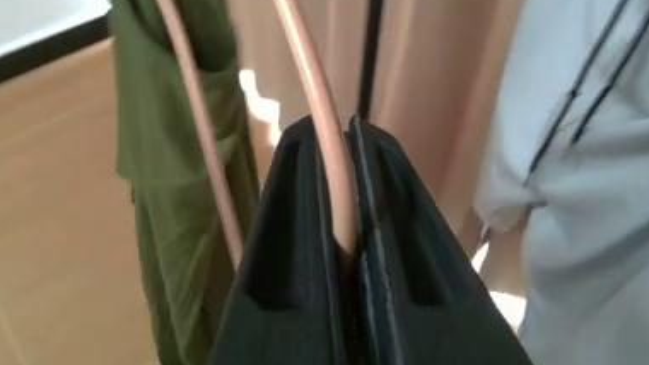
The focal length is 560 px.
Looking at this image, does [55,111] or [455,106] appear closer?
[455,106]

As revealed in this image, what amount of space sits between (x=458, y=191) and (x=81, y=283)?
0.830 m

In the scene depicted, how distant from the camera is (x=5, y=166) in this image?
4.608 ft

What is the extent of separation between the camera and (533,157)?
530 mm

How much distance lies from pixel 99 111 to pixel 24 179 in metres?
0.283

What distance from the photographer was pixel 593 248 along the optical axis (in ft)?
1.475

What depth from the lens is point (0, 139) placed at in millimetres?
1465

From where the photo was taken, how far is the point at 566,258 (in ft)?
1.638

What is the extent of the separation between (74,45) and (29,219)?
67.6 centimetres

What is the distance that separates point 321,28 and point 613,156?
0.762 m

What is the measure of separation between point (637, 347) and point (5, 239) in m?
1.308

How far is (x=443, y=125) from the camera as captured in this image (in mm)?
1035

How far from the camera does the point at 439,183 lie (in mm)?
1167

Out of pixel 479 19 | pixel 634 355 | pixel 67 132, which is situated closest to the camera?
pixel 634 355

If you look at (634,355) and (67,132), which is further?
(67,132)

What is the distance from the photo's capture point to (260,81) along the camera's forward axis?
1324 millimetres

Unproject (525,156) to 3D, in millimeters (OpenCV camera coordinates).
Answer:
(195, -26, 546)

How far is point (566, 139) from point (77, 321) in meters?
1.036

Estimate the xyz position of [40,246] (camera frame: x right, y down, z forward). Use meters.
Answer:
(-0.663, 0.150, 1.256)

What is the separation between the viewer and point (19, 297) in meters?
1.176

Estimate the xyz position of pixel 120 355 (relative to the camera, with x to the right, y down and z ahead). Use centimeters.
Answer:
(-40.9, 34.7, 109.5)

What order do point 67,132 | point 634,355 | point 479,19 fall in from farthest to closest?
point 67,132, point 479,19, point 634,355
